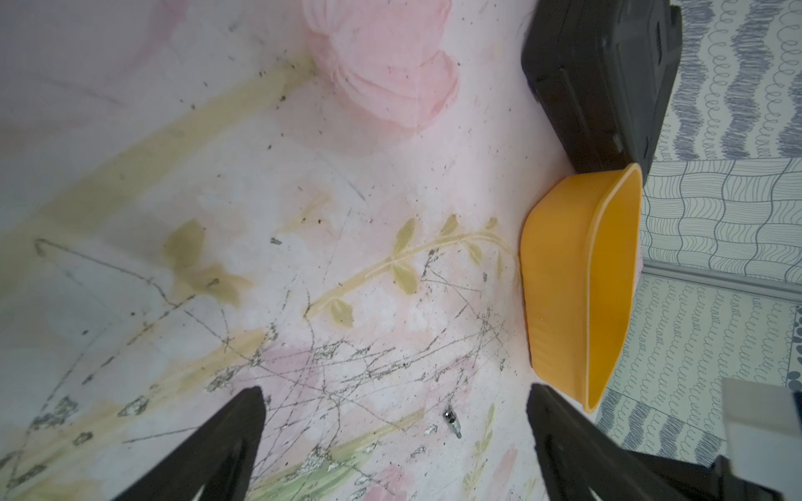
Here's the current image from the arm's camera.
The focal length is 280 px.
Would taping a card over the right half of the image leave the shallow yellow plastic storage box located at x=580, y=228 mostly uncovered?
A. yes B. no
B

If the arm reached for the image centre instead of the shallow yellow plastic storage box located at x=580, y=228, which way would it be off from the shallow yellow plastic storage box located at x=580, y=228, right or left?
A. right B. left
B

